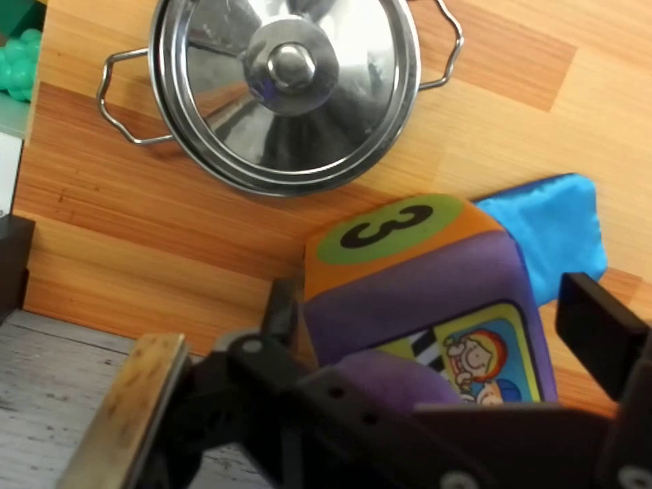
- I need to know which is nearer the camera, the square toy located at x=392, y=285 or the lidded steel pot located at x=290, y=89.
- The square toy.
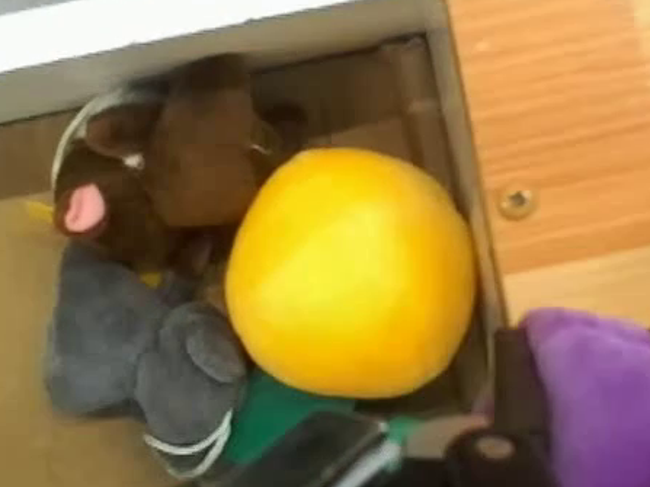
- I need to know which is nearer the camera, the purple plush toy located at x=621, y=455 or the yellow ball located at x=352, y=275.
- The purple plush toy.
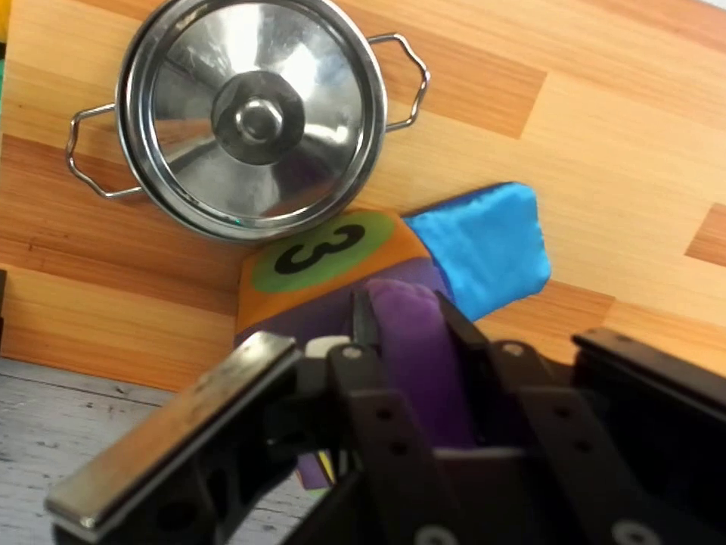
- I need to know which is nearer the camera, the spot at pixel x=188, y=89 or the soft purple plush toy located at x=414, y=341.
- The soft purple plush toy located at x=414, y=341.
